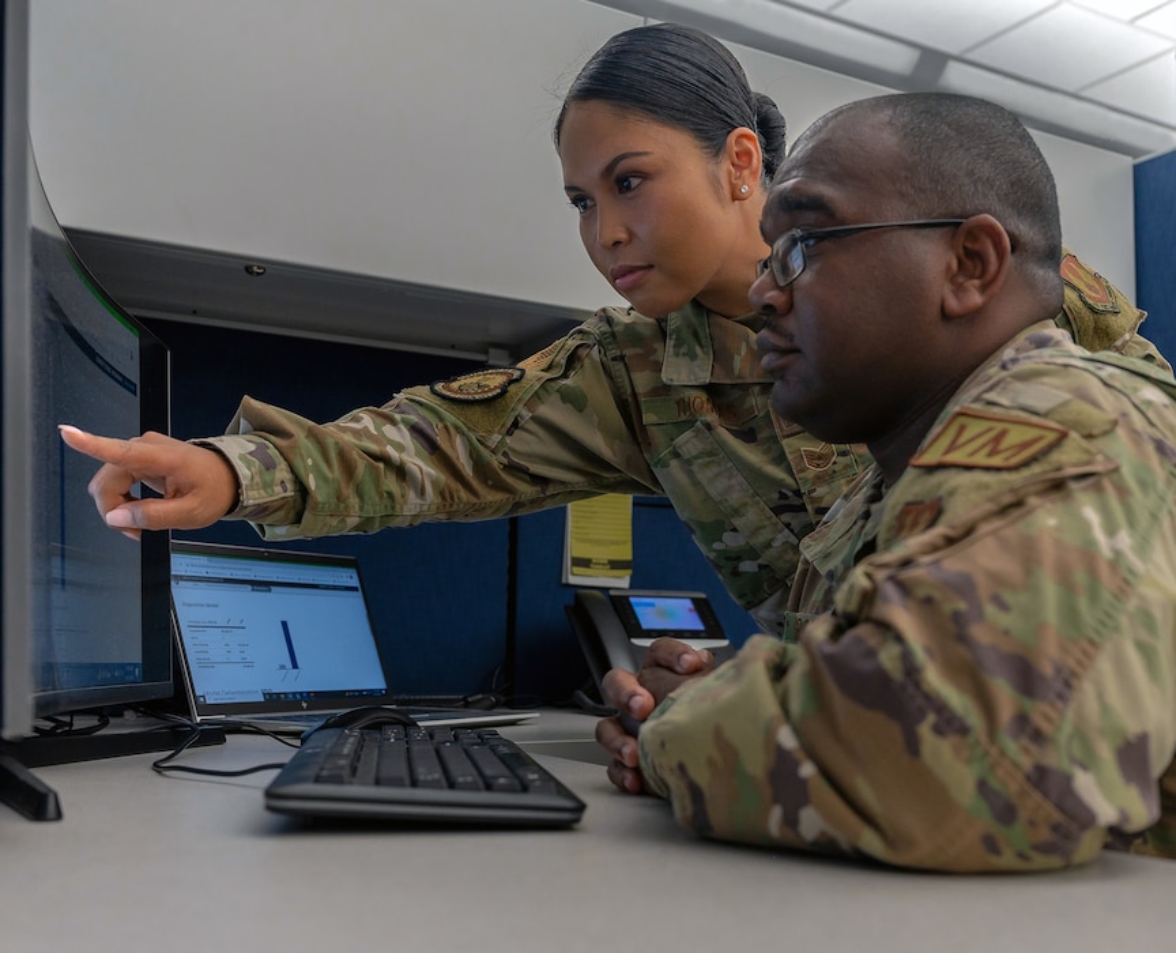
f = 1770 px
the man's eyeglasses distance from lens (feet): 4.6
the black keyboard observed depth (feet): 4.1
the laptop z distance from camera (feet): 6.6
